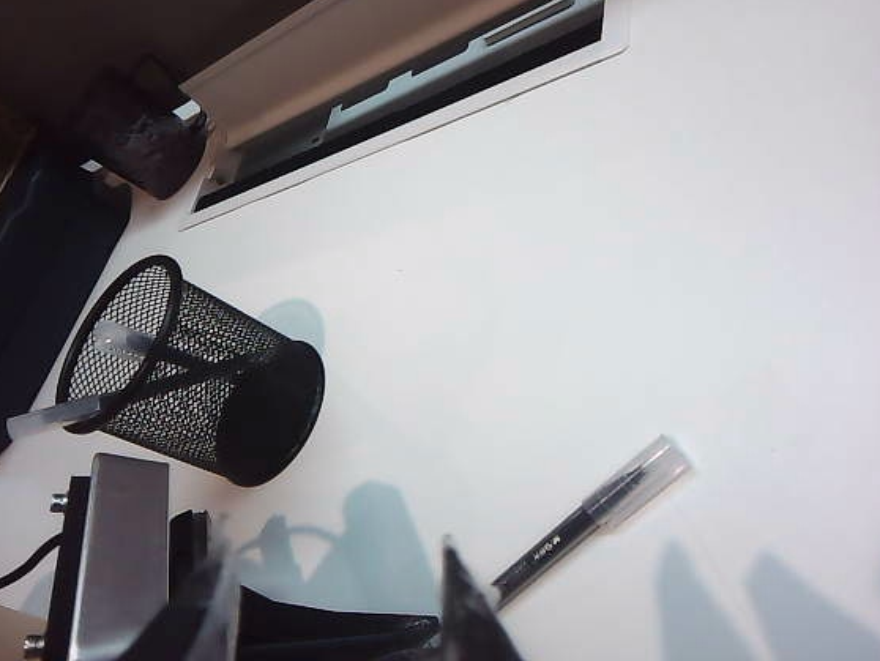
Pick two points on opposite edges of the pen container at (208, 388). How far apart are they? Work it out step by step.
Real size ≈ 12.8 cm
Opposite edges: (79, 331), (317, 410)
Apparent size = √((317 - 79)² + (410 - 331)²) = 251 px
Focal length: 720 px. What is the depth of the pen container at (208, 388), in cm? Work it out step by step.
Distance = focal length × real size / apparent size = 720 × 12.8 / 251 = 36.7 cm
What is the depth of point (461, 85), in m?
0.434
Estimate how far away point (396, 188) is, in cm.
42.4
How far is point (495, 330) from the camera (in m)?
0.318
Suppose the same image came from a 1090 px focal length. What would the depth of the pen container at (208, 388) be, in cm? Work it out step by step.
Distance = focal length × real size / apparent size = 1090 × 12.8 / 251 = 55.6 cm
